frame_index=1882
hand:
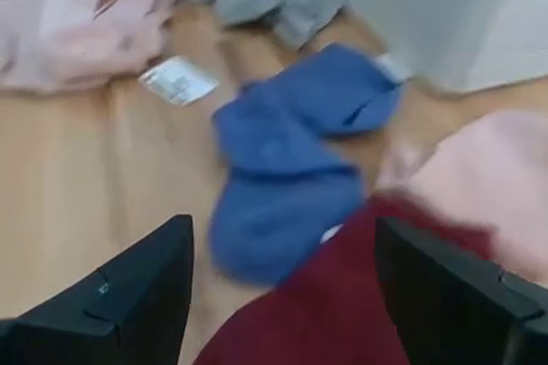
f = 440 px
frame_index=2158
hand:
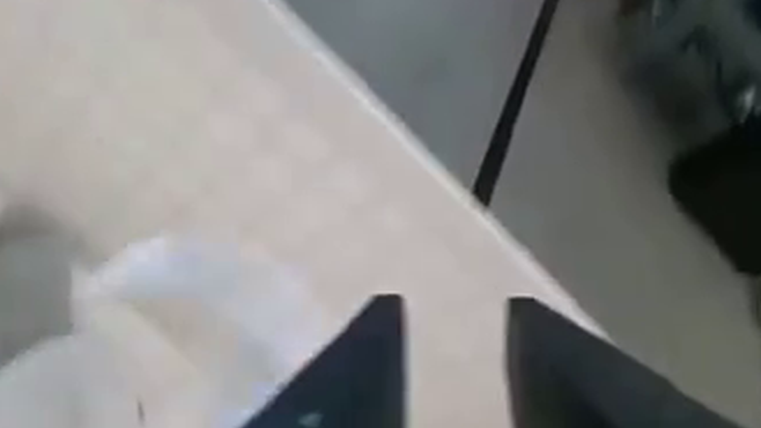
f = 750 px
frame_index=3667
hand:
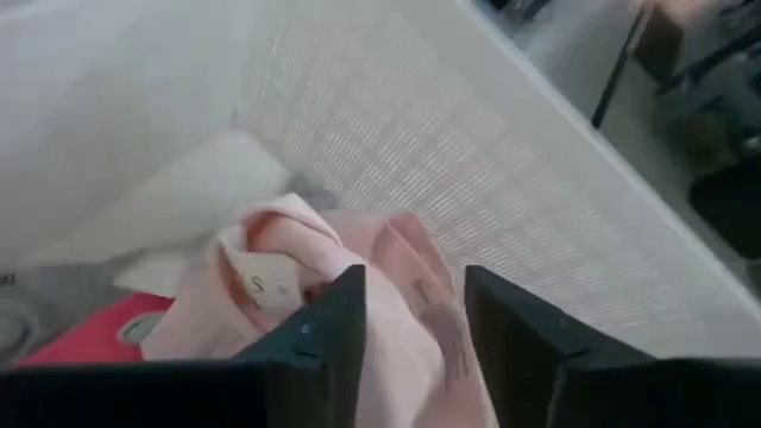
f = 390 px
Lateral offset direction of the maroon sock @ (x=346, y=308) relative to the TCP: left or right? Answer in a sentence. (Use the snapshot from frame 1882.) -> To bring the tool in line with the maroon sock @ (x=346, y=308), nudge it right.
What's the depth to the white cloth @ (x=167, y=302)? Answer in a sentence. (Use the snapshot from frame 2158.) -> Seen from the camera, the white cloth @ (x=167, y=302) lies at a depth of 41.5 cm.
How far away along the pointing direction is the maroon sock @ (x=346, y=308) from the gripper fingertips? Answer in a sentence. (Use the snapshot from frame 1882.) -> The gripper's remaining advance to be level with the maroon sock @ (x=346, y=308) is 6.6 cm.
